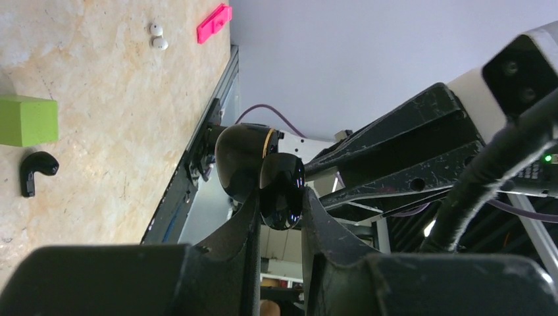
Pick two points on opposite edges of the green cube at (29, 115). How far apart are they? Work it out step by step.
Real size ≈ 2.8 cm
Edge pixels: (29, 97), (29, 146)
Size in pixels = 146 - 97 = 49 px
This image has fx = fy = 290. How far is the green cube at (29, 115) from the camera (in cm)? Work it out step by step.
Distance = focal length · real size / size in pixels = 290 · 2.8 / 49 = 16.6 cm
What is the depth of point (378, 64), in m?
0.742
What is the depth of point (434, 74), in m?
0.743
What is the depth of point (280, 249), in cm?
493.7
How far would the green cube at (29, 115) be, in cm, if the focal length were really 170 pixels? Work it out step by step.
Distance = focal length · real size / size in pixels = 170 · 2.8 / 49 = 9.7 cm
